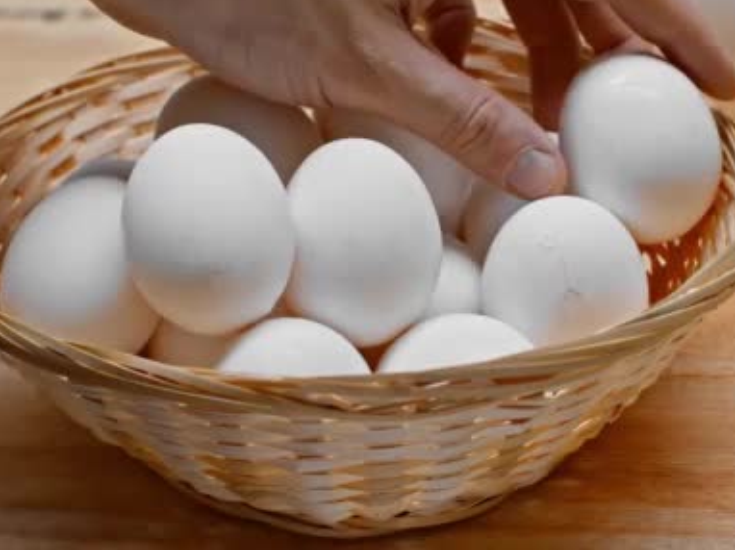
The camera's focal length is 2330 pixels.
The white egg at (208,229) has a width of 4.3 centimetres.
The camera is separated from the white egg at (208,229) by 60.3 centimetres.
Measured across, the egg in hand at (641,145) comes to 4.5 centimetres.
Of the pair the egg in hand at (641,145) and the wicker basket, the one farther out is the egg in hand.
